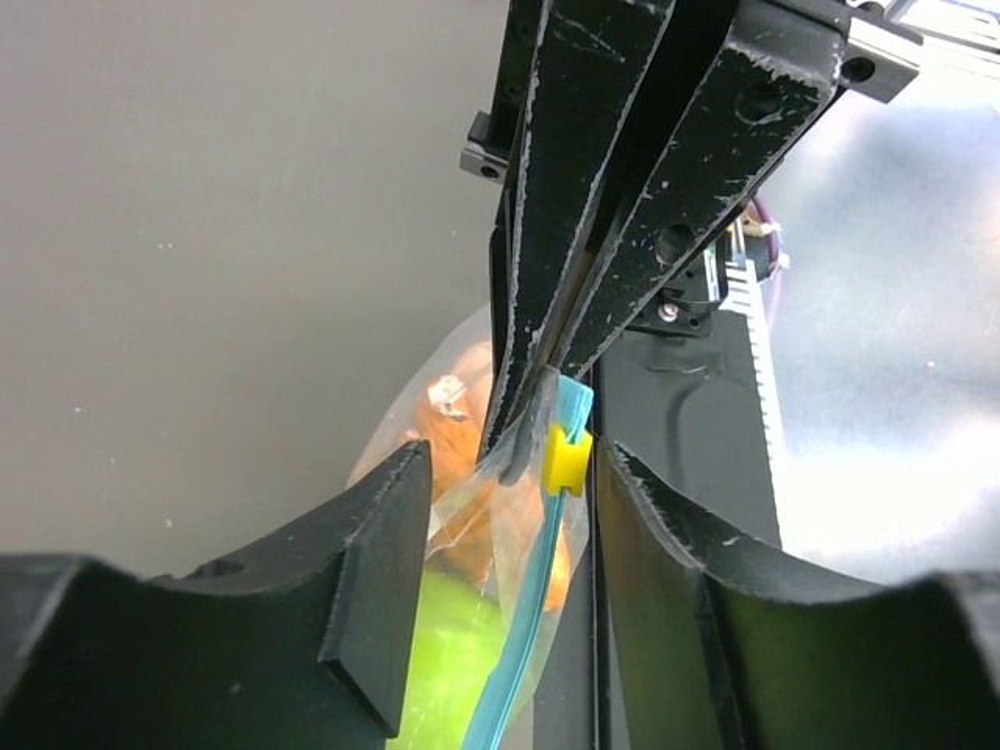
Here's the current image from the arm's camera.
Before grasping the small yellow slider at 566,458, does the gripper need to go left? no
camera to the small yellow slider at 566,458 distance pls roughly 0.139 metres
